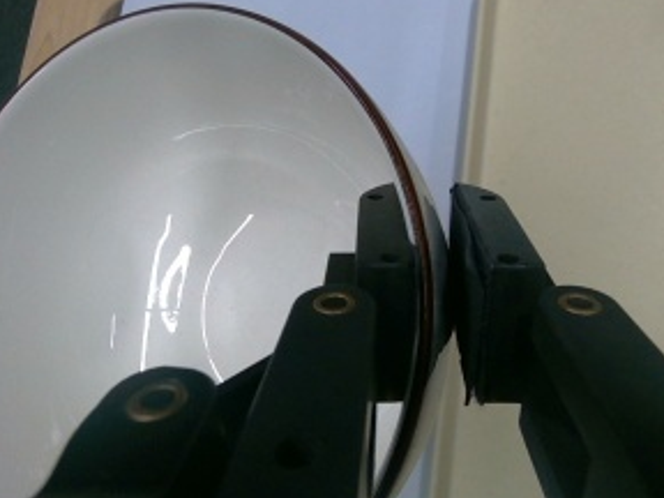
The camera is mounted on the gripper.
What is the true 3D distance from the white bowl @ 171,273 to the point at 515,208?
152 mm.

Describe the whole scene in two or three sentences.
A shiny white bowl with a dark brown rim fills much of the left side of the view, with a black two-fingered gripper at its right edge. Behind it are a pale blue surface and a plain cream-coloured area on the right. A bit of tan, wood-like material and a dark patch show in the top left corner.

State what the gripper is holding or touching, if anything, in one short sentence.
The gripper's fingers are on either side of the rim of a white bowl, and it appears to be gripping or about to grip it.

Depth ordering question: the point at 17,21 in front of the point at 157,104 relative to the camera?
No.

